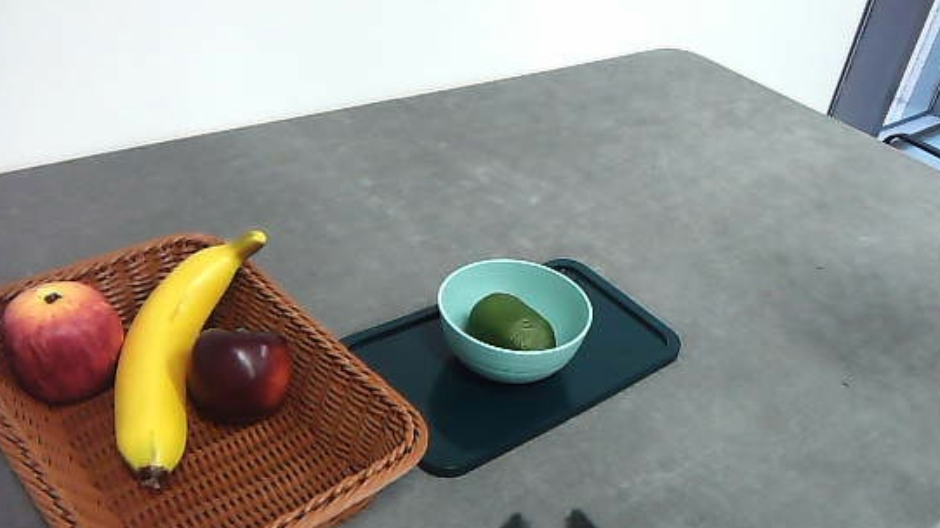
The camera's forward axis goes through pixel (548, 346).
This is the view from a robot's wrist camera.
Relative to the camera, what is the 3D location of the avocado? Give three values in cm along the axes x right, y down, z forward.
(-3.0, -1.8, 62.1)

